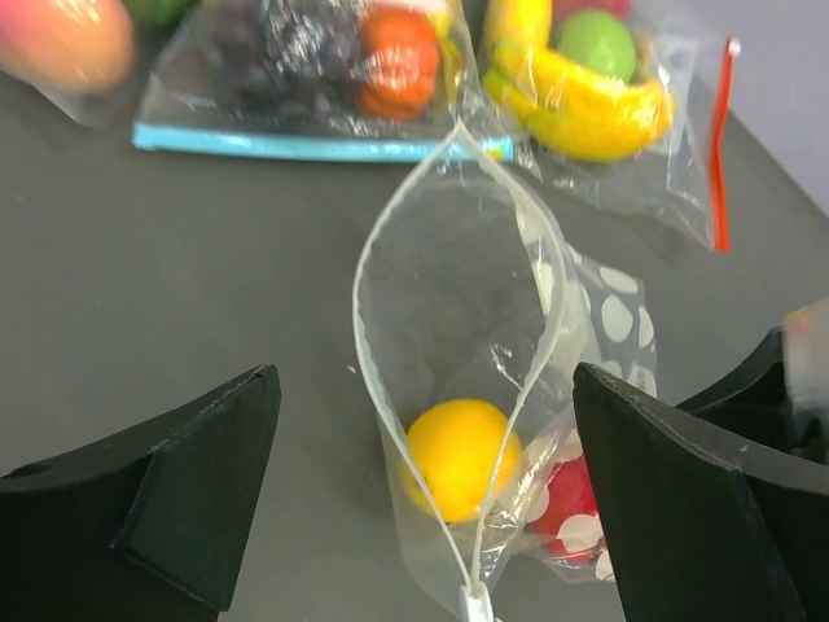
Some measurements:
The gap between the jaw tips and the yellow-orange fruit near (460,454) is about 13.8 cm.
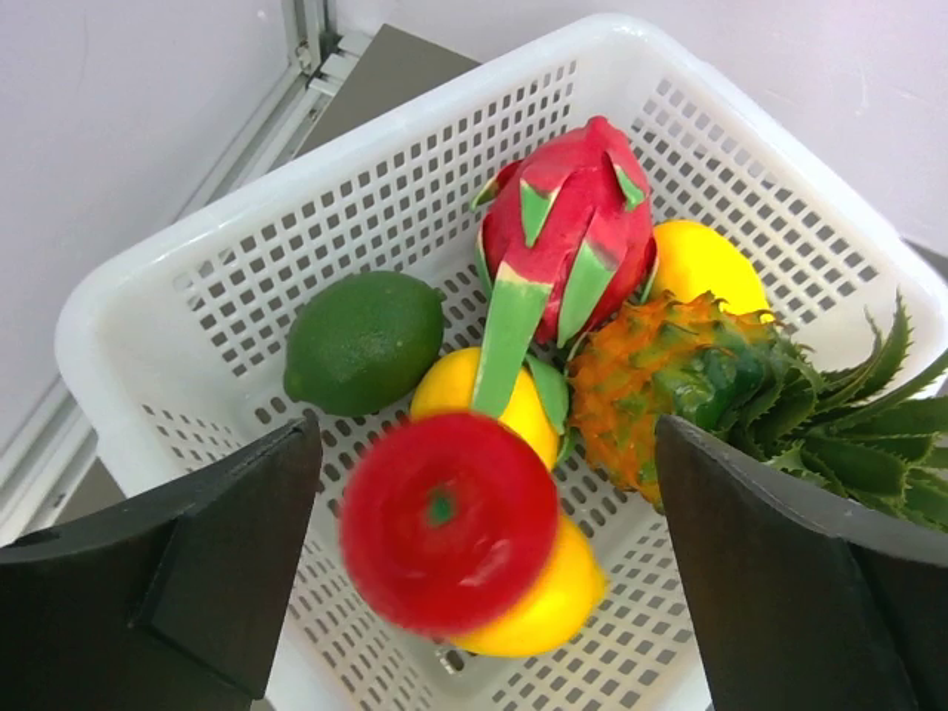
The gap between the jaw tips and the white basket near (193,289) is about 16.6 cm.
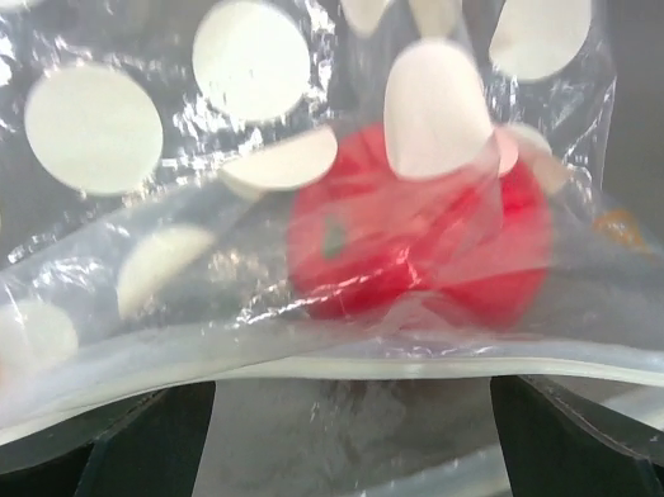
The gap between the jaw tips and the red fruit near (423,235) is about 4.7 cm.
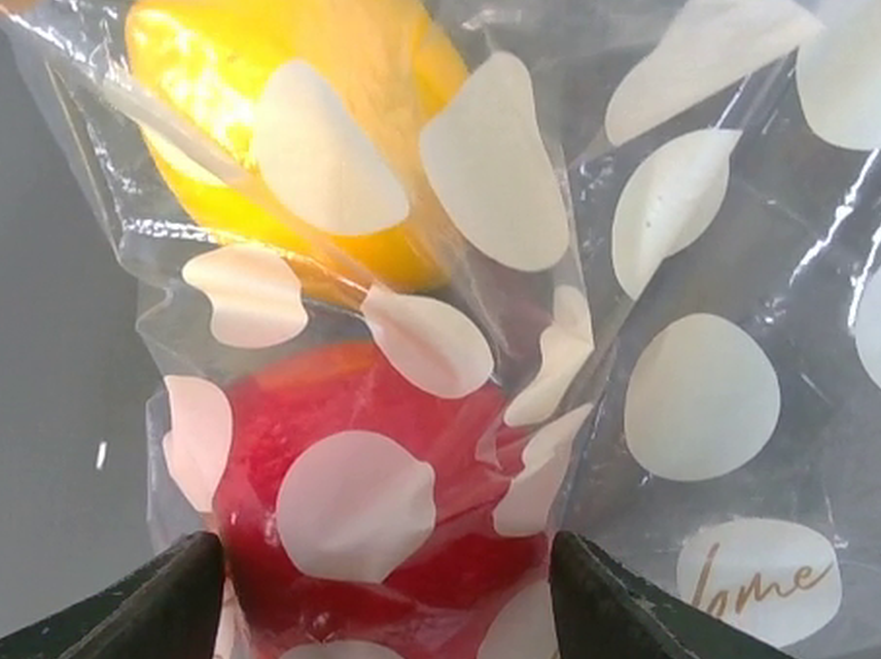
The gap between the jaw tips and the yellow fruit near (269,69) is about 9.1 cm.
